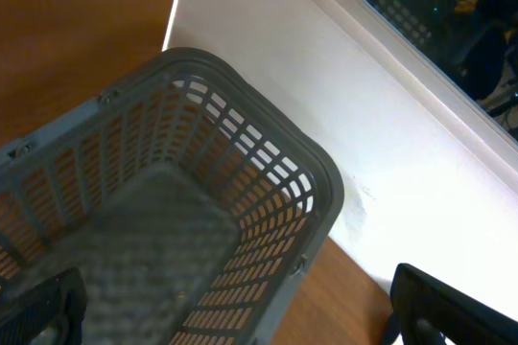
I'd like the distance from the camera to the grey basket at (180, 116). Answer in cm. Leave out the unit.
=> 50.8
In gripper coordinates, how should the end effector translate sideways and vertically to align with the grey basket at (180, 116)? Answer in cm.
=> left 9.9 / down 6.8
